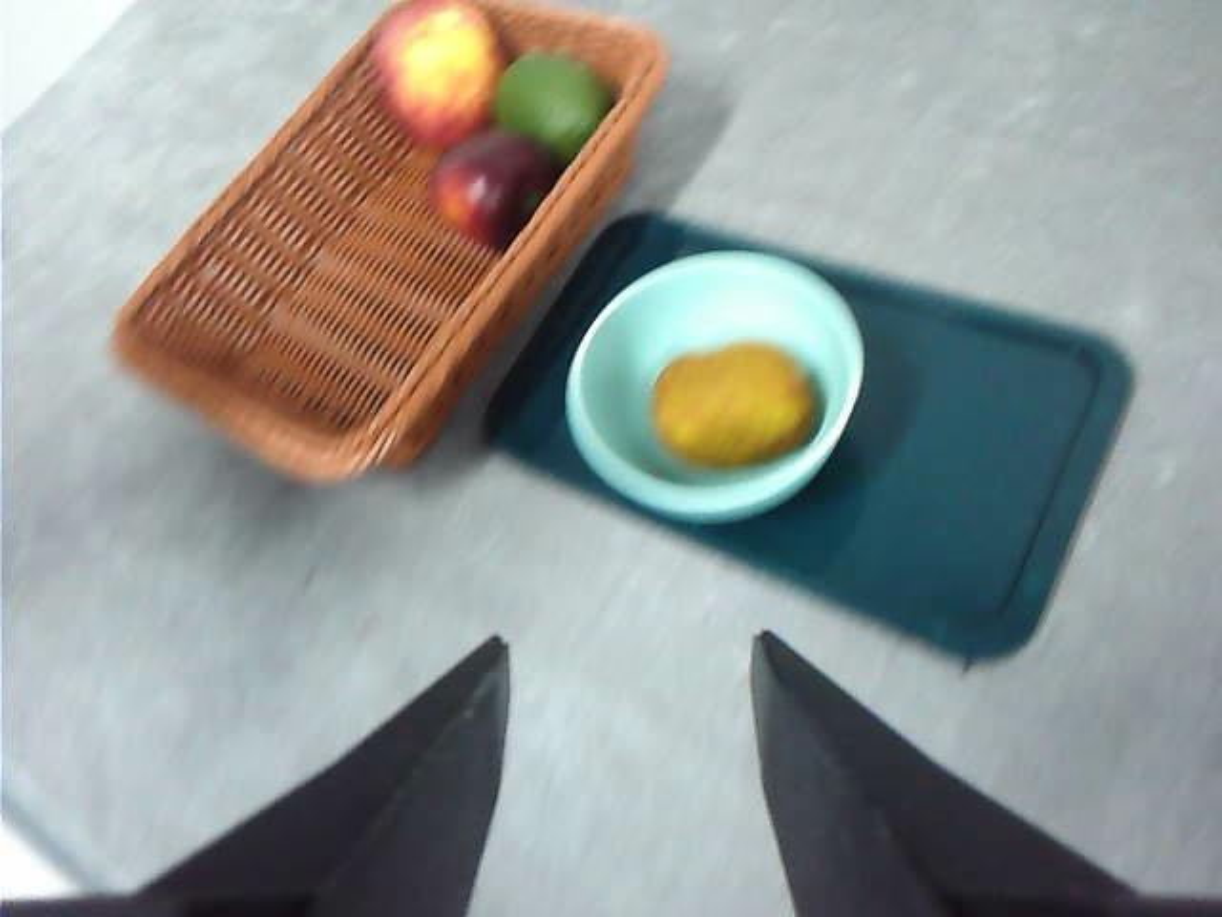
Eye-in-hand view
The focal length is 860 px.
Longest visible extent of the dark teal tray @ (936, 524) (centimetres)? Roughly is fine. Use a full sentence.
At its longest, the dark teal tray @ (936, 524) measures roughly 27 centimetres.

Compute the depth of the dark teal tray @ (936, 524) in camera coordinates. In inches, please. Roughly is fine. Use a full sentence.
In this image, the depth of the dark teal tray @ (936, 524) is roughly 14 inches.

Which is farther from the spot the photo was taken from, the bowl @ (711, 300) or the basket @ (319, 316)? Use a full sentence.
Of the bowl @ (711, 300) and the basket @ (319, 316), the more remote from the camera is the basket.

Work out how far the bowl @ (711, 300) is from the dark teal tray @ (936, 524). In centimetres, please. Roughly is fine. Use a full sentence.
The bowl @ (711, 300) and the dark teal tray @ (936, 524) sit about 14 centimetres from each other.

